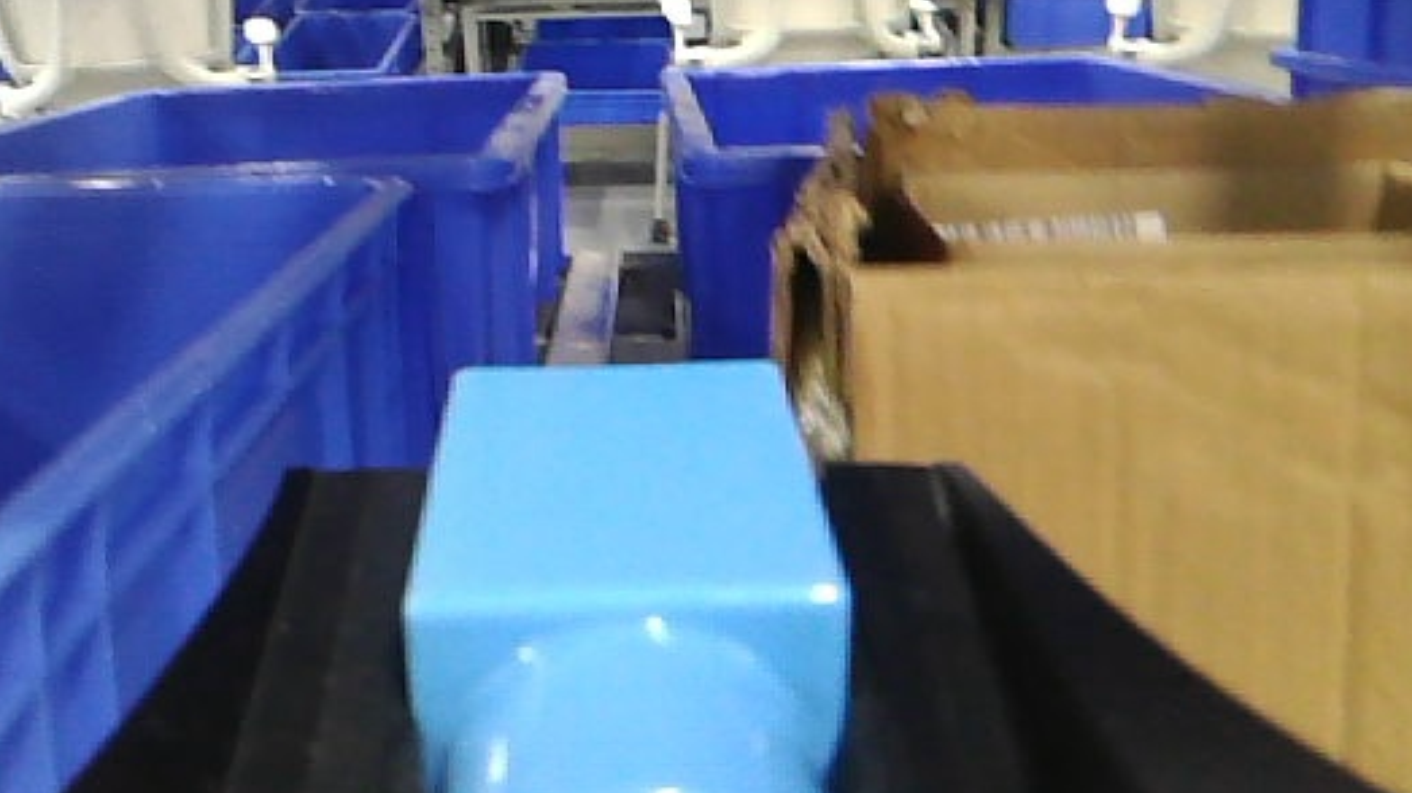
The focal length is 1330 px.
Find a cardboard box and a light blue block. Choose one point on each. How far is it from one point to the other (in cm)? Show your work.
Cardboard box: pixel (1159, 462), depth ≈ 29.8 cm
Light blue block: pixel (625, 519), depth ≈ 9.1 cm
Gap across the image ≈ 12.5 cm
Depth gap = 29.8 - 9.1 = 20.7 cm
Straight-line distance = √(gap across the image² + depth gap²) = √(12.5² + 20.7²) = 24.2 cm
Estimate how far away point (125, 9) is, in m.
1.876
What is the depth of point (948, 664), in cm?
8.6
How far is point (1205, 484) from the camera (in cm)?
29.8
